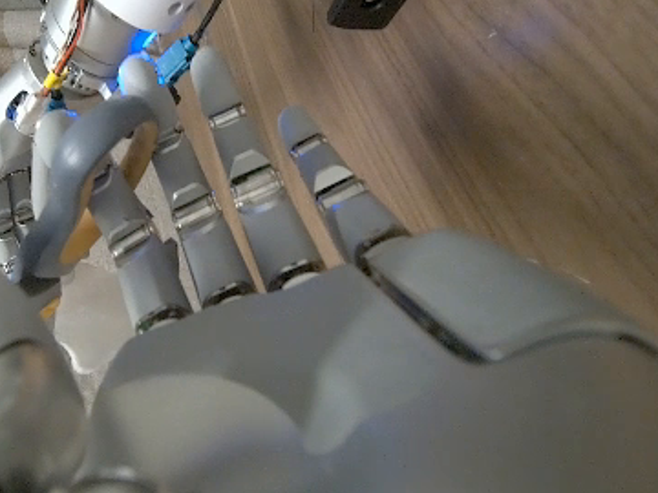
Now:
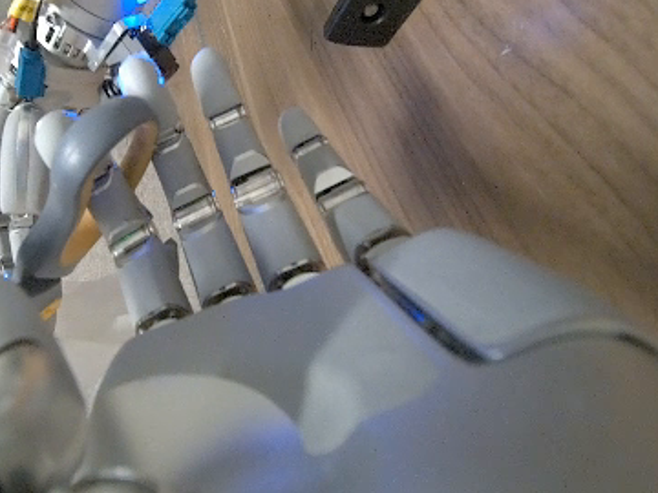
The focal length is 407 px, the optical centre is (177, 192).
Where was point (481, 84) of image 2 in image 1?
[471, 64]
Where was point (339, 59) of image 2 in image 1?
[341, 42]
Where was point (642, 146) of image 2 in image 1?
[605, 116]
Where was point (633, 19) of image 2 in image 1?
[598, 7]
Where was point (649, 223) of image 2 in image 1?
[610, 181]
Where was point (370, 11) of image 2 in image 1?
out of view
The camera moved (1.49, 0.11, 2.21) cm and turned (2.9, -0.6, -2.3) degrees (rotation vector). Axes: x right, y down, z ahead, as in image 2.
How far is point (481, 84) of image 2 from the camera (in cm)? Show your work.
Same point in image 1: (471, 64)
Lens distortion: small, but non-square pixels can throw off triangulation
Depth by eye ≈ 17.1 cm
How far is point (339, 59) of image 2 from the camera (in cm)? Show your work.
Same point in image 1: (341, 42)
Lens distortion: small, but non-square pixels can throw off triangulation
Depth by eye ≈ 26.9 cm
